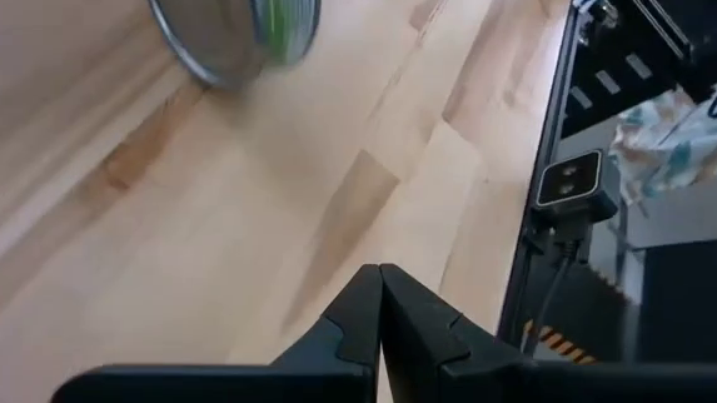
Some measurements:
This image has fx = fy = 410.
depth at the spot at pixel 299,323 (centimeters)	19
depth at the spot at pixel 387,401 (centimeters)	20
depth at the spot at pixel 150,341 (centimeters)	15
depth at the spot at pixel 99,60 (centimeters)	18
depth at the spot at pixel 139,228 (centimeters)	16
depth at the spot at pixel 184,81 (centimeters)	20
